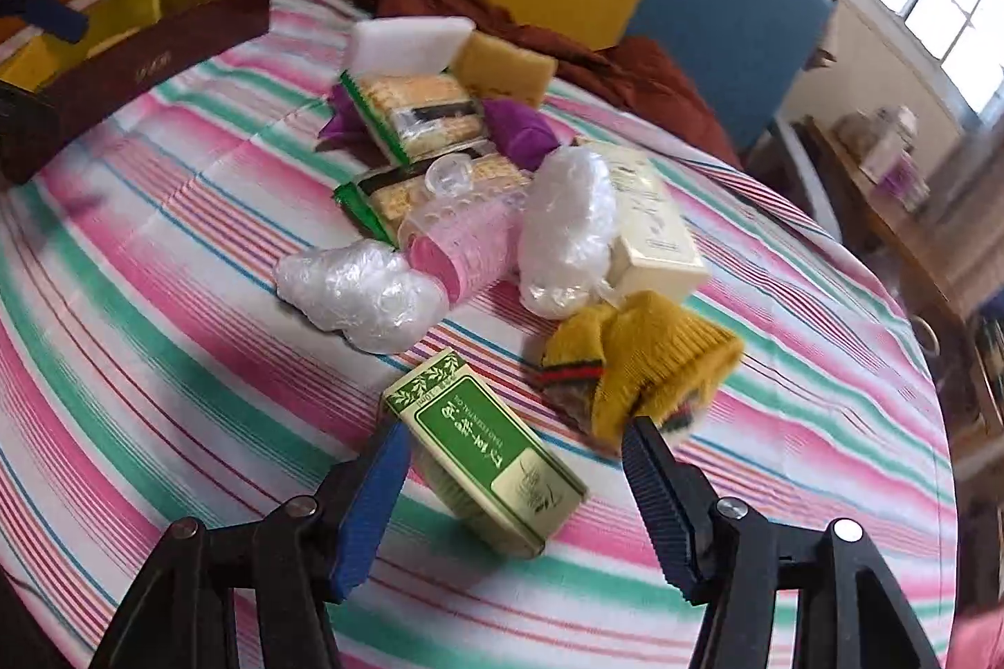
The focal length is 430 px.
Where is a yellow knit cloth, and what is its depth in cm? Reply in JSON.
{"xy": [653, 355], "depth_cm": 14.0}
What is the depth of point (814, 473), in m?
0.198
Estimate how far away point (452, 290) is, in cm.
16.2
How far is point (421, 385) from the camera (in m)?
0.127
